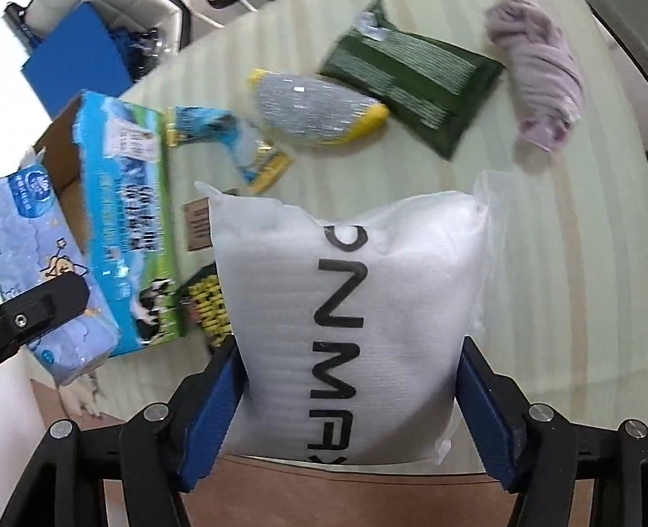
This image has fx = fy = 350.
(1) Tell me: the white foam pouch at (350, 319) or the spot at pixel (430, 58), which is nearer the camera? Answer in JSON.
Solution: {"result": "white foam pouch at (350, 319)"}
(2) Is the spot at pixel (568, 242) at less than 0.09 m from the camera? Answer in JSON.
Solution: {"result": false}
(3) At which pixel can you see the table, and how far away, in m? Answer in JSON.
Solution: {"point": [579, 216], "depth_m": 0.202}
